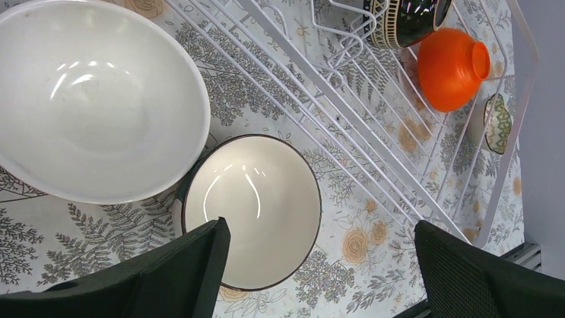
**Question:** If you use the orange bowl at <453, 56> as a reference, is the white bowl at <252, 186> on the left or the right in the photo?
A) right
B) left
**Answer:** B

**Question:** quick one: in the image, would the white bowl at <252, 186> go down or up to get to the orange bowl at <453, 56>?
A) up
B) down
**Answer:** A

